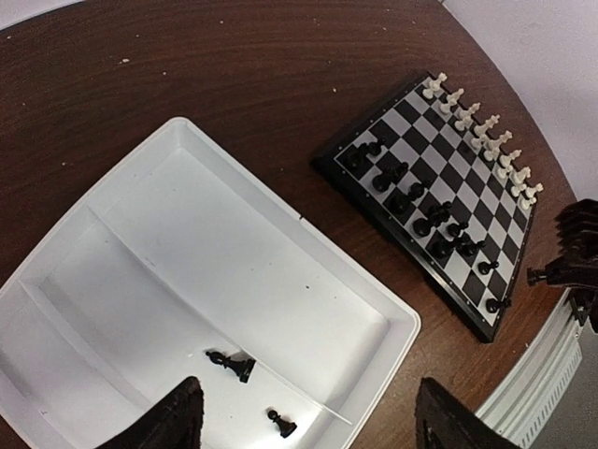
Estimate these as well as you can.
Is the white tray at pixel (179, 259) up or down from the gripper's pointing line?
Go down.

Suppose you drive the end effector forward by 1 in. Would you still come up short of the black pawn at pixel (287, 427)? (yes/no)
yes

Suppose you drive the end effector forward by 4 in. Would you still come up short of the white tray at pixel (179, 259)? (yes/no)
yes

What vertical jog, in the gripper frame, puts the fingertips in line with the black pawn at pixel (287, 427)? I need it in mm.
Go 135 mm down.

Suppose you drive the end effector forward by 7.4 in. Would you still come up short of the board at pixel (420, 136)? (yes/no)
yes

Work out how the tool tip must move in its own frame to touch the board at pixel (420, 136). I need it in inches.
Shift 5.3 in right, 1.9 in up and 12.3 in forward.

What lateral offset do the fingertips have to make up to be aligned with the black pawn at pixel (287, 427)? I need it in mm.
I'd say 17 mm left.

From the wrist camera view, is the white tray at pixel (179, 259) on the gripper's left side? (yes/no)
yes

